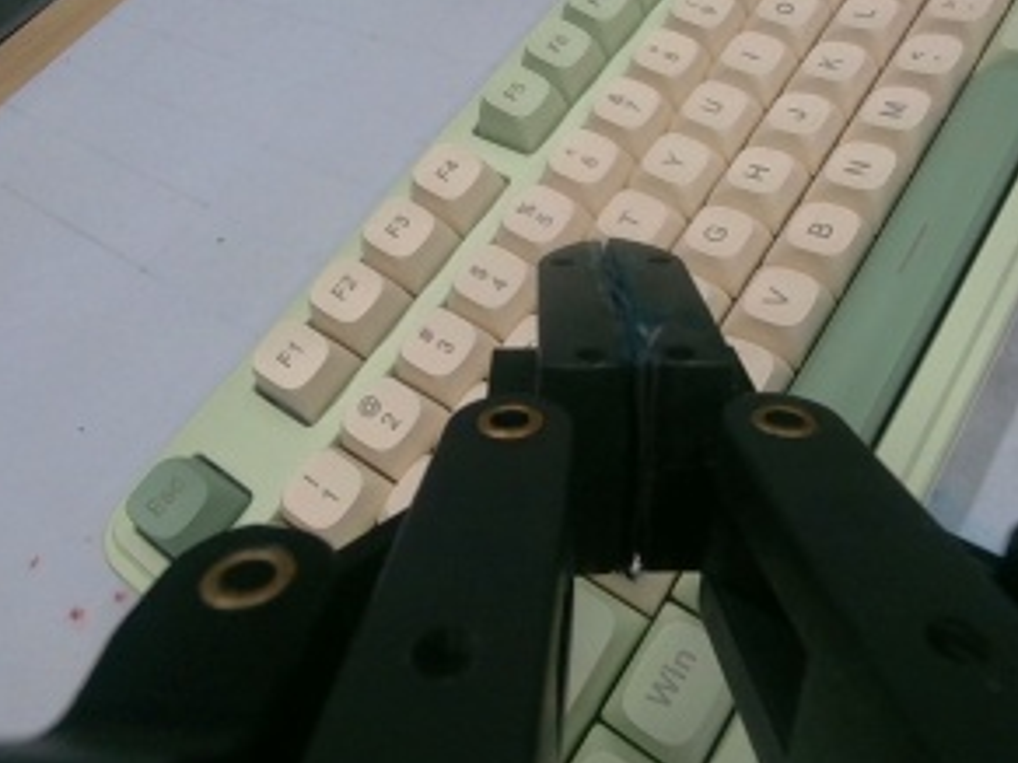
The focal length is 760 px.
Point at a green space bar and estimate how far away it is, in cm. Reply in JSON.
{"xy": [865, 355], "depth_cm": 14.4}
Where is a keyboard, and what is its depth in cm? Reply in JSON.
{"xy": [806, 110], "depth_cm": 17.5}
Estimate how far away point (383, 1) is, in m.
0.298
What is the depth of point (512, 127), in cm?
19.0
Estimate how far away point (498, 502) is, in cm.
6.7
